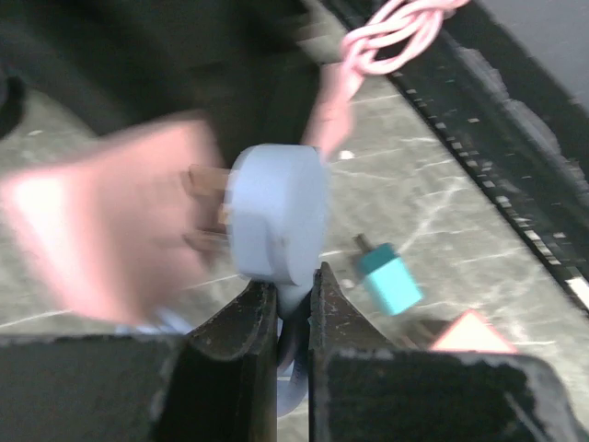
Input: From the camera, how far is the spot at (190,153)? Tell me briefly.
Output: Measured from the camera, the spot at (190,153) is 11.3 cm away.
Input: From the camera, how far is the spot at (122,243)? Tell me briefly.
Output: Measured from the camera, the spot at (122,243) is 9.9 cm away.
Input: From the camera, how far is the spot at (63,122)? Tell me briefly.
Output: Measured from the camera, the spot at (63,122) is 35.0 cm away.
